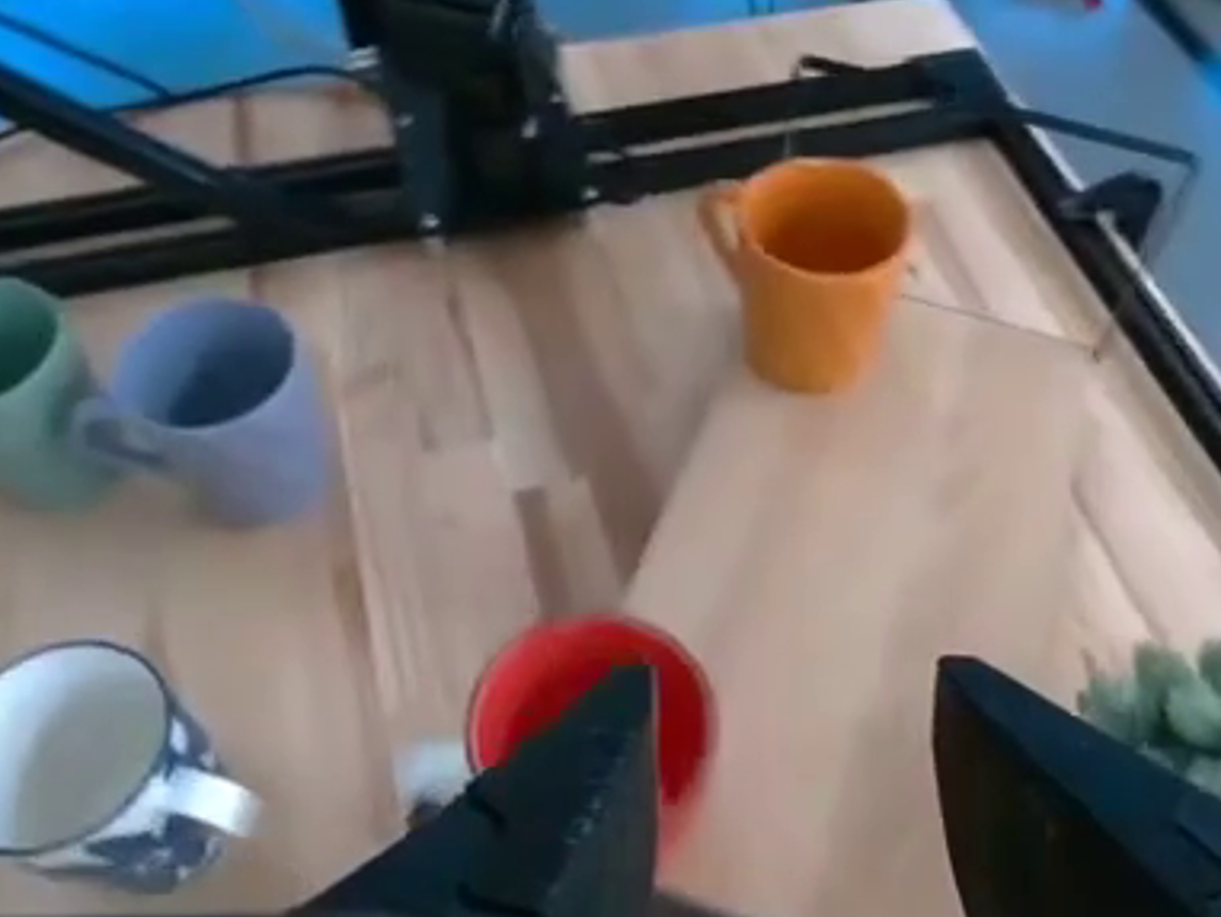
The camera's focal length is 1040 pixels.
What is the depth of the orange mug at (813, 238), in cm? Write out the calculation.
Real size ≈ 11.8 cm
Edge pixels: (787, 160), (859, 375)
Apparent size = √((859 - 787)² + (375 - 160)²) = 227 px
Depth = focal length · real size / apparent size = 1040 · 11.8 / 227 = 54.1 cm
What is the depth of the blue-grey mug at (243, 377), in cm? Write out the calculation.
Real size ≈ 9.8 cm
Edge pixels: (184, 485), (278, 314)
Apparent size = √((278 - 184)² + (485 - 314)²) = 195 px
Depth = focal length · real size / apparent size = 1040 · 9.8 / 195 = 52.3 cm
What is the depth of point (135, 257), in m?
0.655
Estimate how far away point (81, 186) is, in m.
0.684
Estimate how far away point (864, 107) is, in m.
0.770
